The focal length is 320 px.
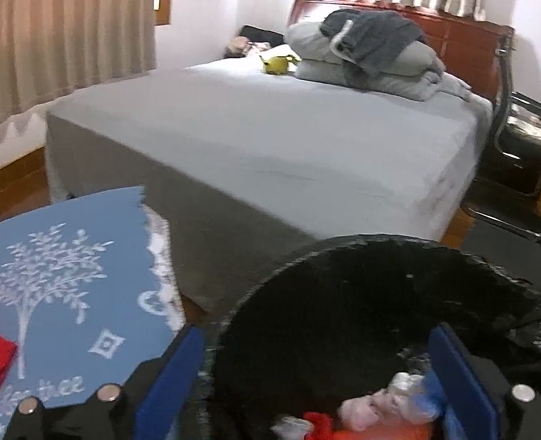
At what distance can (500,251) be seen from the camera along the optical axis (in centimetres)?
108.4

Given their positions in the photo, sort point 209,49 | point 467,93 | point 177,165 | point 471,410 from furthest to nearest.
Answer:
point 209,49 > point 467,93 > point 177,165 > point 471,410

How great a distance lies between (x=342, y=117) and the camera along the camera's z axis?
0.87m

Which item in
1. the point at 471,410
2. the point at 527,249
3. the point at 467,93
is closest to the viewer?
the point at 471,410

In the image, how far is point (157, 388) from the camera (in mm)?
82

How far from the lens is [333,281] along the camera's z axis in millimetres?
292

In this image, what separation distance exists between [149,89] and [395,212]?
117.8cm

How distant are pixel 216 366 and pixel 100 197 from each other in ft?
1.07

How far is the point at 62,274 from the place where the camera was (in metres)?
0.29

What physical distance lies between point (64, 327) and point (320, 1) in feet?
9.11

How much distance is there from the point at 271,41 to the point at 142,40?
1.14 metres

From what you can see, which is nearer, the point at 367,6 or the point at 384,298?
the point at 384,298

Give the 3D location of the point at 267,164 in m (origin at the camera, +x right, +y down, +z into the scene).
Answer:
(-0.007, -0.102, 0.589)

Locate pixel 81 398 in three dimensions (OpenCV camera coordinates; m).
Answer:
(-0.148, 0.126, 0.181)

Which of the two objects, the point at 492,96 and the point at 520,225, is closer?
the point at 520,225

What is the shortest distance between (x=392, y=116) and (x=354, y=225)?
2.115 feet

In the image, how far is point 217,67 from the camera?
170.2 cm

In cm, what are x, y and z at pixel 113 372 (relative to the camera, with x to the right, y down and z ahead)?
(-12.5, 11.1, 20.3)

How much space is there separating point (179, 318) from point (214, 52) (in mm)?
2813

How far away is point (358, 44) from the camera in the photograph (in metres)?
1.13

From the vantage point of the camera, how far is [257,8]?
2587 millimetres

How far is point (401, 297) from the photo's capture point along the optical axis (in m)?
0.31

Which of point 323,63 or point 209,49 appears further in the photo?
point 209,49
